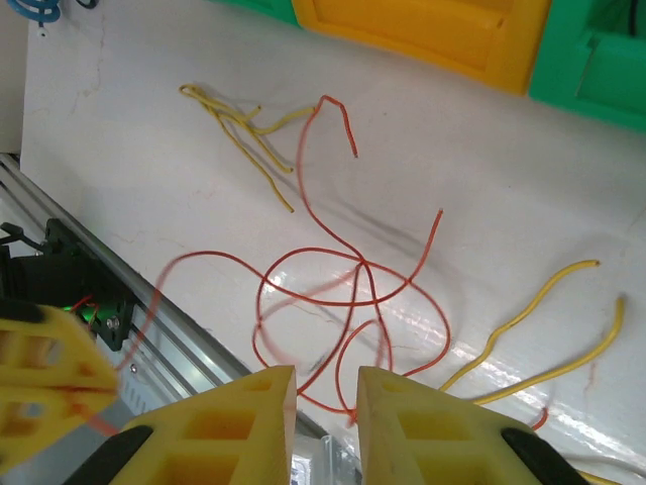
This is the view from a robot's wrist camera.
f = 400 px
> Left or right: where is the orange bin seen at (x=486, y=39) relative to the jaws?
right
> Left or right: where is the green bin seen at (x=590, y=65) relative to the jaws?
right
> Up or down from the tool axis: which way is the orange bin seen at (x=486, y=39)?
up
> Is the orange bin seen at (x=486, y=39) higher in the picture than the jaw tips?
yes
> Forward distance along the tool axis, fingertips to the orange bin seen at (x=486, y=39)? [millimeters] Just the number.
92
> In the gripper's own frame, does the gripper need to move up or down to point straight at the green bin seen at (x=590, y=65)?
up
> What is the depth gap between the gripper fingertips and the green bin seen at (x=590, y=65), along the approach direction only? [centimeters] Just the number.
6.7
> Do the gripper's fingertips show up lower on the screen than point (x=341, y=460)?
no
